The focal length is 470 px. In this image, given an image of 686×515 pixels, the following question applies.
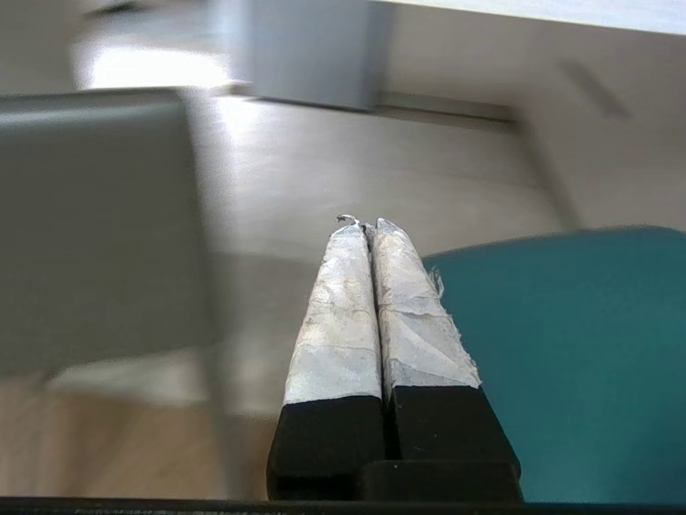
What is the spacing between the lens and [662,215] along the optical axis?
1.107 m

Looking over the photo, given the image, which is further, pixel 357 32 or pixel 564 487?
pixel 357 32

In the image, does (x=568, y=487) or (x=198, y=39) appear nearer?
(x=568, y=487)

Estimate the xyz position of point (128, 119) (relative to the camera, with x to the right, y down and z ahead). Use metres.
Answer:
(-0.138, -0.088, 0.294)

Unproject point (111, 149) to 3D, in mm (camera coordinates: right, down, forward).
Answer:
(-153, -72, 302)

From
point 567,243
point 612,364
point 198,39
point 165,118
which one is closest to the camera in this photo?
point 165,118

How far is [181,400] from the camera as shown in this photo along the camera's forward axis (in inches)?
39.27

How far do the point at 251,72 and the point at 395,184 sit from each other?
38.54 inches

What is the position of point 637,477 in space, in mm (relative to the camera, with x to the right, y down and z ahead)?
(196, 147, 313)

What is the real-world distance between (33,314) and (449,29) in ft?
7.269

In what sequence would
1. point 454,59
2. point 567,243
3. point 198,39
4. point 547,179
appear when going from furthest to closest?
1. point 198,39
2. point 454,59
3. point 547,179
4. point 567,243

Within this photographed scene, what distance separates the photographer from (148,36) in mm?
2890

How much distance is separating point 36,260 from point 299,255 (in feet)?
3.619

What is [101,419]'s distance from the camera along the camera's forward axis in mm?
940

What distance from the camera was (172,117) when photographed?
0.304 m

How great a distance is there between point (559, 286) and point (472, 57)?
6.706ft

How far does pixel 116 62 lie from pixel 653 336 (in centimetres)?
289.3

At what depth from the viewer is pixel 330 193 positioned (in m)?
1.726

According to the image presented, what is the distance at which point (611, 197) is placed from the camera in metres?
1.338

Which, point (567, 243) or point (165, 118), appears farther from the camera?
point (567, 243)

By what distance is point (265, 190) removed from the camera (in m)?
1.695

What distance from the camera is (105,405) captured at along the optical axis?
96.6 centimetres

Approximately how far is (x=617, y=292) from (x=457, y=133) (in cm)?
186.9
